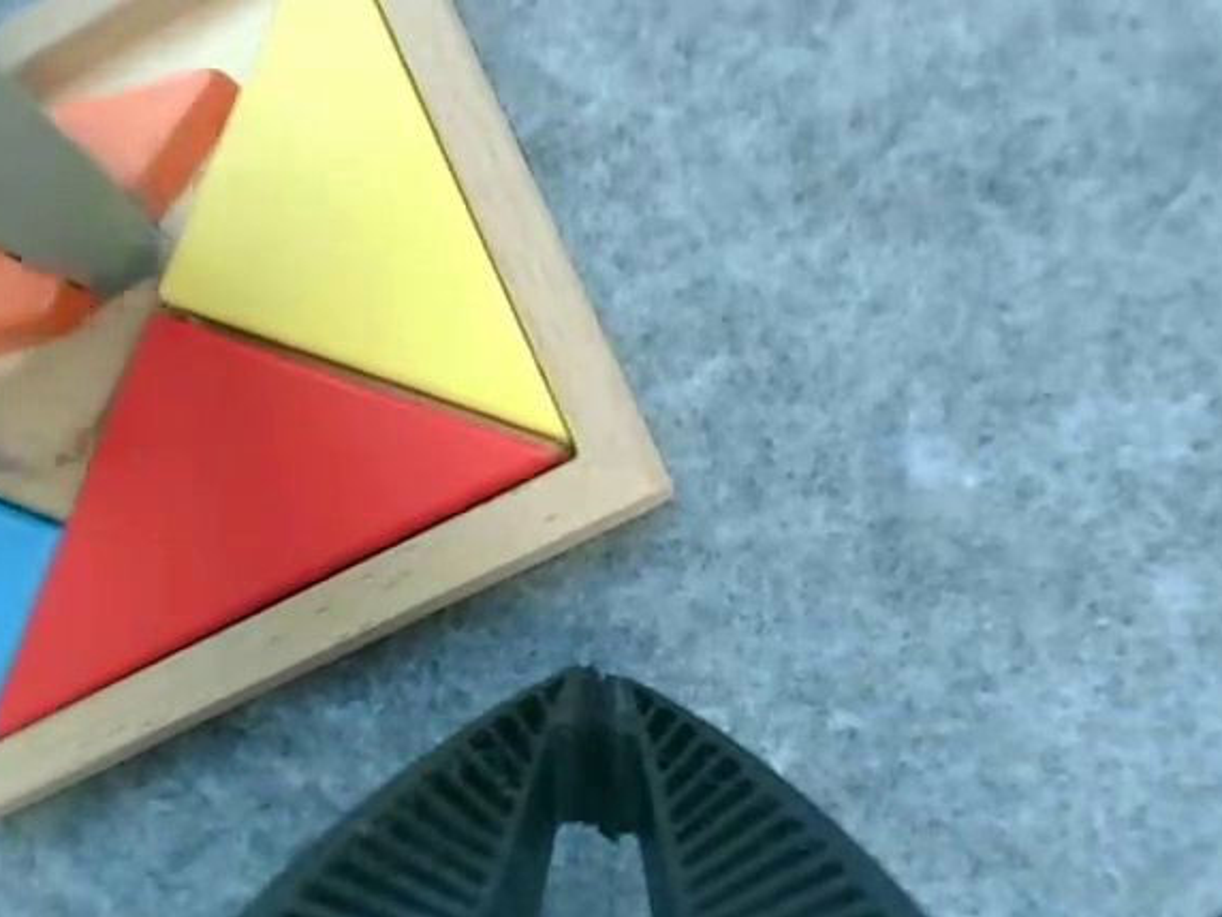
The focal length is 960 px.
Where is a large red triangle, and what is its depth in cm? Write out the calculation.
Position in the image: (248, 475)
Edge pixels: (146, 329), (278, 600)
Size in the image = sqrt((278 - 146)**2 + (600 - 329)**2) = 301 px
Physical size ~ 4.6 cm
Distance = focal length * physical size / size in the image = 960 * 4.6 / 301 = 14.7 cm
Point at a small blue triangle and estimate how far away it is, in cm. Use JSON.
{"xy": [3, 544], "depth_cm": 14.5}
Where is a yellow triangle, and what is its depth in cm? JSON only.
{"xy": [330, 240], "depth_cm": 14.3}
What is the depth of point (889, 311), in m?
0.137
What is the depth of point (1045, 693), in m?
0.128
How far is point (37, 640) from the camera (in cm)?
14.2
